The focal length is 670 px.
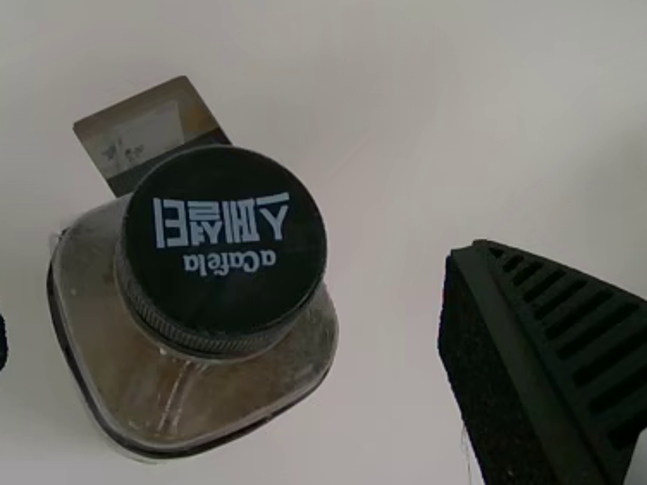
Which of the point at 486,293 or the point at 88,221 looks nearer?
the point at 486,293

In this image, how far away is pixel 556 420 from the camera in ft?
0.275

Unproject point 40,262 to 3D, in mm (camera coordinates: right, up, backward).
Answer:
(-119, -8, -275)

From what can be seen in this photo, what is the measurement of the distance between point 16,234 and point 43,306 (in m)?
0.034

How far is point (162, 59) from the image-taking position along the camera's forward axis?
1.063 ft

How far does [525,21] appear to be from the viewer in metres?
0.404

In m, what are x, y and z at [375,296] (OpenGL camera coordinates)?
(0.024, -0.025, -0.315)

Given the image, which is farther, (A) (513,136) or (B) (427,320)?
(A) (513,136)

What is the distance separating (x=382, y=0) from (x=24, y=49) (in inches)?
7.71

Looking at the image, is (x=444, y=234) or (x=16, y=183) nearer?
(x=16, y=183)

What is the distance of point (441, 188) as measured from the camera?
0.346m

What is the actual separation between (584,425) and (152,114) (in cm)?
27.0

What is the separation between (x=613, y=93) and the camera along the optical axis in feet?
1.327

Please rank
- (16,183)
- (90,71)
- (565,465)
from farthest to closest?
(90,71), (16,183), (565,465)

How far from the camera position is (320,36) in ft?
1.170

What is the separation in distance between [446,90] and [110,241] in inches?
10.07

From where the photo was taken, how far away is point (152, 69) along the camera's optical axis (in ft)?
1.052

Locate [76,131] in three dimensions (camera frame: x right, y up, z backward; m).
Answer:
(-0.114, 0.051, -0.298)

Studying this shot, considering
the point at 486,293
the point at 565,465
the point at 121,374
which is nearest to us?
the point at 565,465

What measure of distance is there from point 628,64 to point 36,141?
0.345 metres

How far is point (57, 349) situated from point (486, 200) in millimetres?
219

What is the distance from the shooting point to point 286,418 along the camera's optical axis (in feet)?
0.934

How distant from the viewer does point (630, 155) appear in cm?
39.1
